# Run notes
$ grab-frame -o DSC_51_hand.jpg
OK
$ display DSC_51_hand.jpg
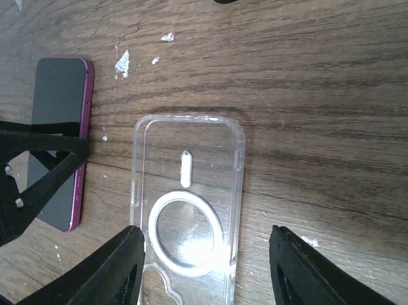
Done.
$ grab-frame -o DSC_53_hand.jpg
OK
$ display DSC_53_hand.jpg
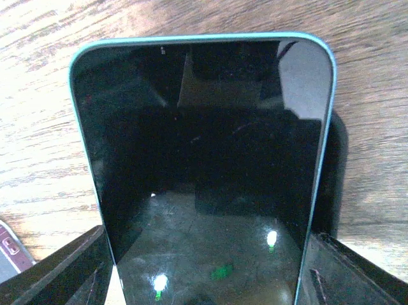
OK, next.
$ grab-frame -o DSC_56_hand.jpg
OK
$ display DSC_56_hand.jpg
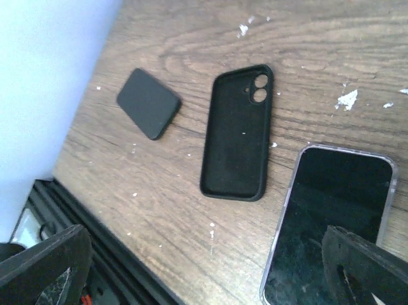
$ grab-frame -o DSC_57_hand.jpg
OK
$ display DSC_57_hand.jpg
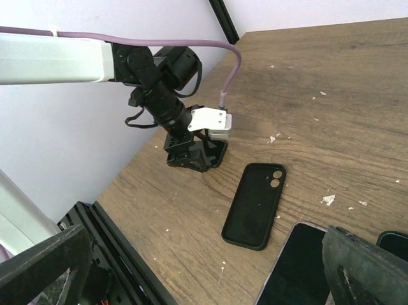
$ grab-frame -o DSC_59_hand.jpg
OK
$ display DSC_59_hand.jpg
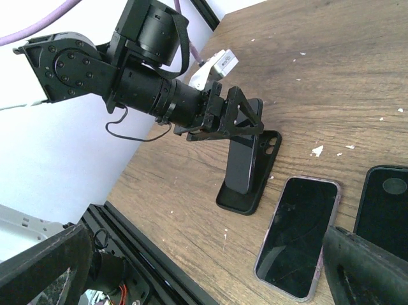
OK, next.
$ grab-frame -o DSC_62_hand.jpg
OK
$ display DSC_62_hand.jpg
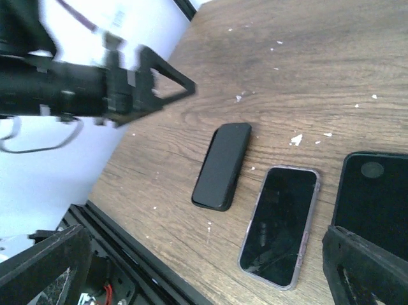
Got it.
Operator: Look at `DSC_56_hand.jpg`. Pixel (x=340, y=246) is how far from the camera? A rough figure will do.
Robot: 8 cm
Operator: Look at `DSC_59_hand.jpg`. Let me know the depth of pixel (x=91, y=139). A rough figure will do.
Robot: 70 cm
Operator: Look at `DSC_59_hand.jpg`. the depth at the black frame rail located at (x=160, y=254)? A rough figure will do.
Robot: 46 cm
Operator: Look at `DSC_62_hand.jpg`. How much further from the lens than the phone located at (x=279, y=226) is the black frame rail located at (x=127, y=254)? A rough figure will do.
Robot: 16 cm
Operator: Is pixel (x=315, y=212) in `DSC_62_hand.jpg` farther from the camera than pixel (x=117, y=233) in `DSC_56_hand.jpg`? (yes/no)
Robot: no
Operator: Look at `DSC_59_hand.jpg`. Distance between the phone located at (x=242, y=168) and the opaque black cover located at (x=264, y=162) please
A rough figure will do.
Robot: 4 cm
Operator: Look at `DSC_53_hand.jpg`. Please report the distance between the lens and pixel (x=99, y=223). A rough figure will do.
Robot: 14 cm
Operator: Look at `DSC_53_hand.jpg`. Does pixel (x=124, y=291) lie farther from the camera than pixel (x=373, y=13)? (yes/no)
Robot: yes
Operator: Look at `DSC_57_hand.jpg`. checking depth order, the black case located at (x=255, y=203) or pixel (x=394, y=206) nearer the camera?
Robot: pixel (x=394, y=206)
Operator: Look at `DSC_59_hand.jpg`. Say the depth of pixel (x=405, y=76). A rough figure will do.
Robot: 34 cm
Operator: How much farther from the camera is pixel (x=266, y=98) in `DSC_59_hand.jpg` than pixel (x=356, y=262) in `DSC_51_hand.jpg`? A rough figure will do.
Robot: 37 cm
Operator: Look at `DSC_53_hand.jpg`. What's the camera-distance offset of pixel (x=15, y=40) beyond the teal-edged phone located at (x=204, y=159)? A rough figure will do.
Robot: 4 cm
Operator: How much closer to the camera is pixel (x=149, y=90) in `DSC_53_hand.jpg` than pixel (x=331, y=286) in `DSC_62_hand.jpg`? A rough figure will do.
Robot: 2 cm
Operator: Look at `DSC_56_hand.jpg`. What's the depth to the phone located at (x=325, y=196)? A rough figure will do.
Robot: 21 cm
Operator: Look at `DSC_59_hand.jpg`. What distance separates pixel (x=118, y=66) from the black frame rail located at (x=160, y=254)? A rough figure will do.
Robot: 34 cm
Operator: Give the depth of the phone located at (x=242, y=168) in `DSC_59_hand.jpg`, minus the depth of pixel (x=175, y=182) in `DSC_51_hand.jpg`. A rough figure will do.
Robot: 23 cm
